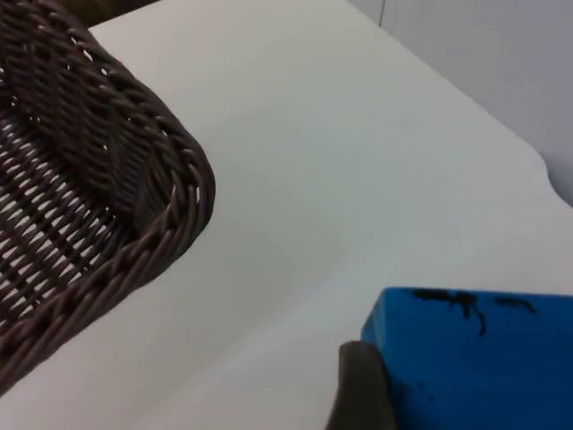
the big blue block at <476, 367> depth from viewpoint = 11 cm
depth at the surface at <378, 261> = 52 cm
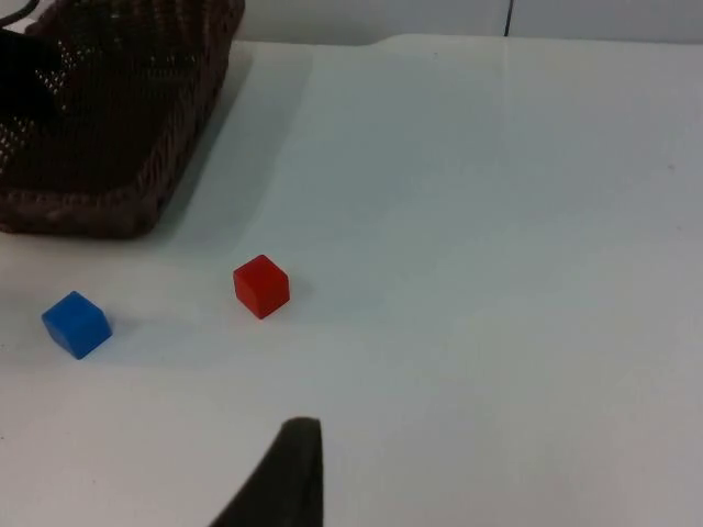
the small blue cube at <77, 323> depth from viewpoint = 46 cm
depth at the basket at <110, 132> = 63 cm
